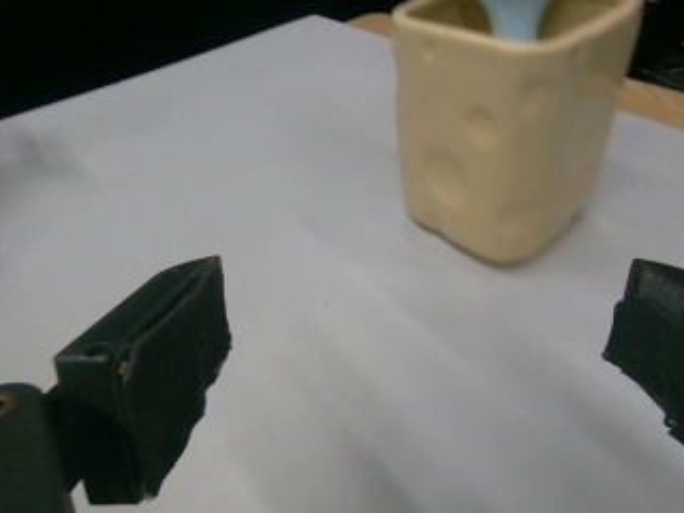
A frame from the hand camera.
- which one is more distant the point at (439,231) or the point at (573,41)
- The point at (439,231)
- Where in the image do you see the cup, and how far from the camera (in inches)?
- (507,118), 6.8 inches
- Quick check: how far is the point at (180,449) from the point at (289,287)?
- 6.5 inches
